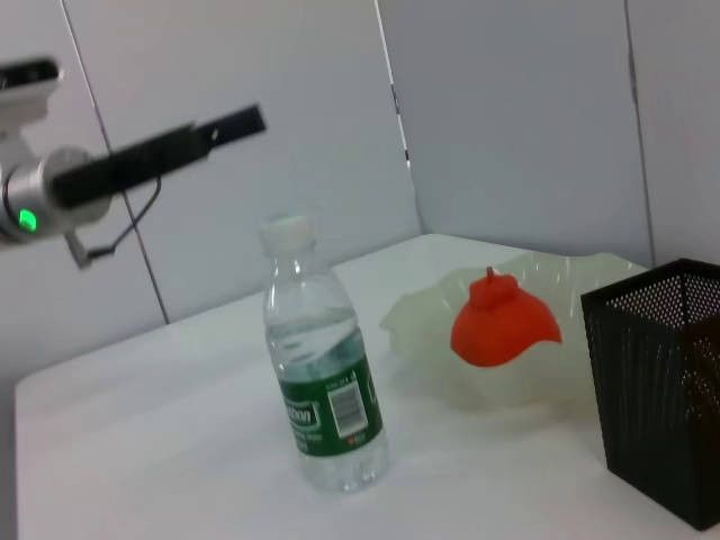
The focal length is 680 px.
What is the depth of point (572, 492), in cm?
39.1
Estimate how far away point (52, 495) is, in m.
0.53
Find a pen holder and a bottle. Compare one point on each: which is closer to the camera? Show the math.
Pen holder: at (650, 323), depth ≈ 32.4 cm
Bottle: at (316, 345), depth ≈ 41.6 cm
Depths: 32.4 < 41.6
Answer: pen holder
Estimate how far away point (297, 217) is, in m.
0.42
